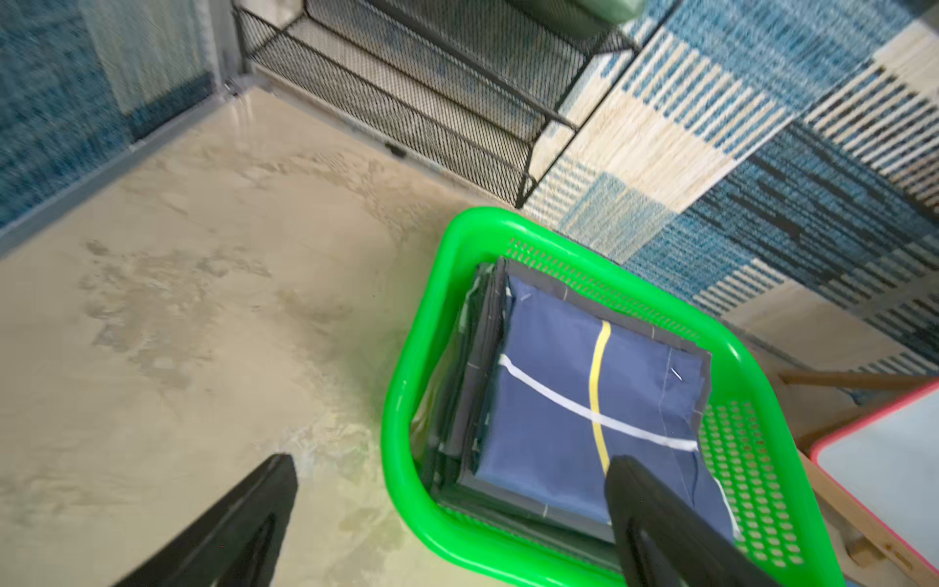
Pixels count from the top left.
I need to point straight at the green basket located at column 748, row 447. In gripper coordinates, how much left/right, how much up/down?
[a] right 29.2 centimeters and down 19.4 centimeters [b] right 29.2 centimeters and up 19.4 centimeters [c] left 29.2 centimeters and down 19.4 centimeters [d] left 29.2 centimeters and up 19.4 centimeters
a
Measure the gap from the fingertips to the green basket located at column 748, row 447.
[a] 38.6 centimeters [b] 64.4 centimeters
a
